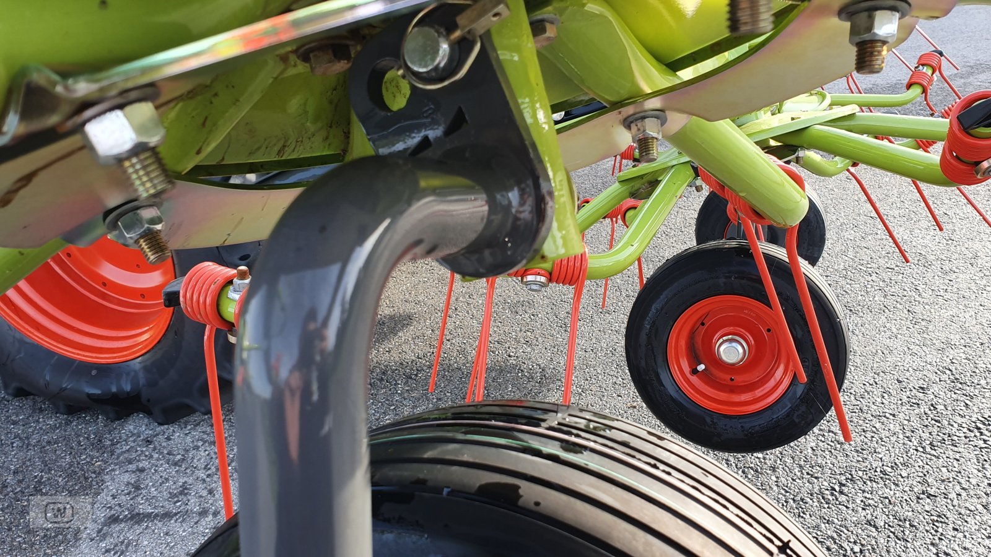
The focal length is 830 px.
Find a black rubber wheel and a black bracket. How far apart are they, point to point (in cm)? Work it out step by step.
Black rubber wheel: at (555, 489), depth ≈ 44.0 cm
Black bracket: at (463, 141), depth ≈ 40.4 cm
Offset in the image plane ≈ 18.6 cm
Depth offset = 44.0 − 40.4 = 3.6 cm
Total distance = √(offset in the image plane² + depth offset²) = √(18.6² + 3.6²) = 18.9 cm
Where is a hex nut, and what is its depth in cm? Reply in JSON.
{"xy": [124, 132], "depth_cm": 31.4}
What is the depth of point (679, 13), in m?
0.554
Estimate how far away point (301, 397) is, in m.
0.292
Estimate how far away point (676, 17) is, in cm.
55.7
